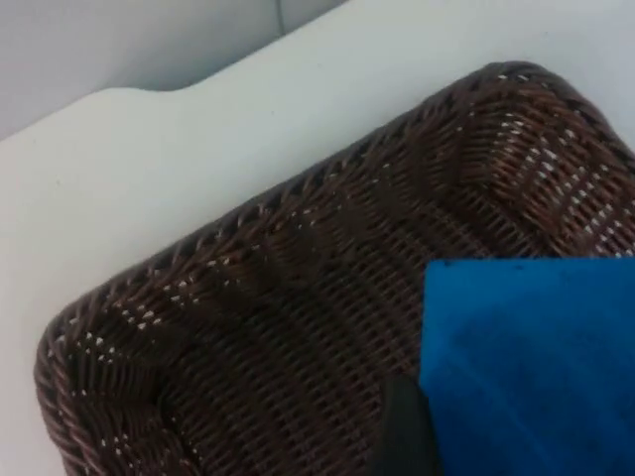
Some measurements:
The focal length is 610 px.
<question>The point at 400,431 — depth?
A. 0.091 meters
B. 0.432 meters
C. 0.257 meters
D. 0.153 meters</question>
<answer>A. 0.091 meters</answer>
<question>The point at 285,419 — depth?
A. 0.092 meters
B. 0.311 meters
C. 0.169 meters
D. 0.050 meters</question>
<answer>B. 0.311 meters</answer>
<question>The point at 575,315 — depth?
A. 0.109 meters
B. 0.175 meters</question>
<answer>A. 0.109 meters</answer>
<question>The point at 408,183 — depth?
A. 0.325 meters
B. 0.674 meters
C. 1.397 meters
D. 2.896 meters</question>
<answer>A. 0.325 meters</answer>
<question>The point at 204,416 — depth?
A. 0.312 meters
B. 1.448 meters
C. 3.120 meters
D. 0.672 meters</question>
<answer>A. 0.312 meters</answer>
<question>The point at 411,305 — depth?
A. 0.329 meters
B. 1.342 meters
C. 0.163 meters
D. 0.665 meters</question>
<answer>A. 0.329 meters</answer>
